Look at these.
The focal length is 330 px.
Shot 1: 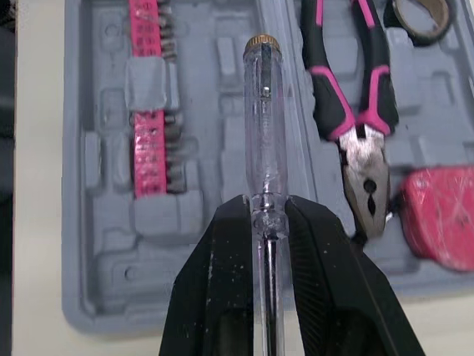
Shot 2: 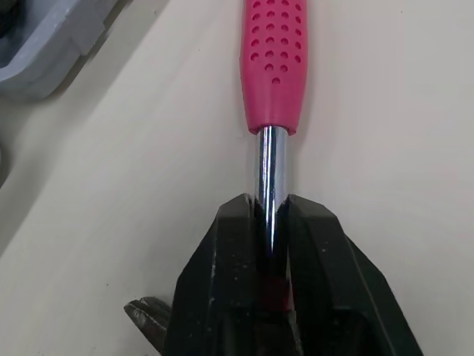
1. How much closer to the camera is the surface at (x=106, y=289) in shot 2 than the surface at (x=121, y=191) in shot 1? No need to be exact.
7 cm
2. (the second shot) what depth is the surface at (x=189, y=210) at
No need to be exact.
10 cm
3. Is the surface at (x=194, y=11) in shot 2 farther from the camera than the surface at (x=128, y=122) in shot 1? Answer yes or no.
No
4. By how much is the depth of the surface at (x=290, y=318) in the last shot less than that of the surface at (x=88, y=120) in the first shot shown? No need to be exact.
9 cm
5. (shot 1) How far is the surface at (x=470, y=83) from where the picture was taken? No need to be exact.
20 cm
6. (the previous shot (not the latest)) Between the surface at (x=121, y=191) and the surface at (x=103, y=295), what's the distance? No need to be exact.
5 cm
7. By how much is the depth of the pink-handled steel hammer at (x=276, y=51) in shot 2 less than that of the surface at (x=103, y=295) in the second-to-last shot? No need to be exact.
6 cm
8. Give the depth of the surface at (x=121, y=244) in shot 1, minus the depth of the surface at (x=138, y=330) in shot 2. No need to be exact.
7 cm
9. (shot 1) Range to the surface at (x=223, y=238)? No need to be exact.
7 cm
